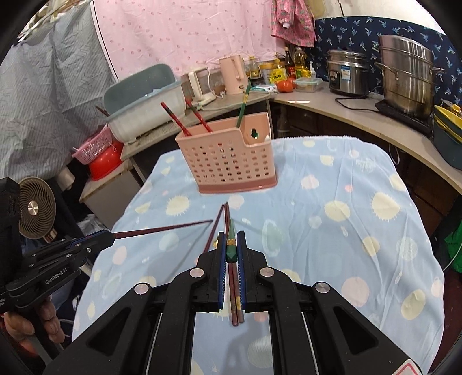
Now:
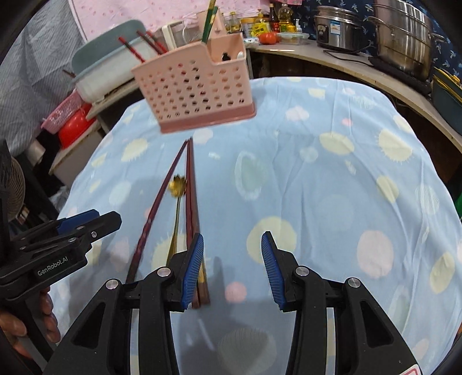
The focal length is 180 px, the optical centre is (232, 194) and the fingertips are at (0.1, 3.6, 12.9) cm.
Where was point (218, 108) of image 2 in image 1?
[248, 179]
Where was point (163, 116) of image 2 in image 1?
[202, 180]
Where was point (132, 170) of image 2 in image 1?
[179, 223]
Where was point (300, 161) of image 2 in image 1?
[308, 228]
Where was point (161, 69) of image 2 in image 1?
[203, 145]
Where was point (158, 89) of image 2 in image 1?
[200, 160]
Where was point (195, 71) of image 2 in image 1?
[231, 150]
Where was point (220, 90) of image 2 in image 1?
[250, 165]
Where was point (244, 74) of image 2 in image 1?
[270, 153]
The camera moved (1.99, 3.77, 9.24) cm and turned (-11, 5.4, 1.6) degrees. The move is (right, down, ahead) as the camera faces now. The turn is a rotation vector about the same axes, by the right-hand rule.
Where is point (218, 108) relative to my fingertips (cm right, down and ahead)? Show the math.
In image 1: (248, 179)
Lens distortion: too large to triangulate
Estimated depth ≈ 27.0 cm
Right of the camera ≈ -2.2 cm
Down from the camera ≈ -14.0 cm
Offset = (right, down, depth) − fingertips = (-2.2, -14.0, 27.0) − (0.1, 3.6, 12.9) = (-2.3, -17.6, 14.1) cm
Between the fingers? no
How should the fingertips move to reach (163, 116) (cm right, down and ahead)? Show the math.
In image 1: (202, 180)
Lens distortion: too large to triangulate
Estimated depth ≈ 28.5 cm
Right of the camera ≈ -12.4 cm
Down from the camera ≈ -14.1 cm
Offset = (right, down, depth) − fingertips = (-12.4, -14.1, 28.5) − (0.1, 3.6, 12.9) = (-12.5, -17.7, 15.6) cm
Between the fingers? no
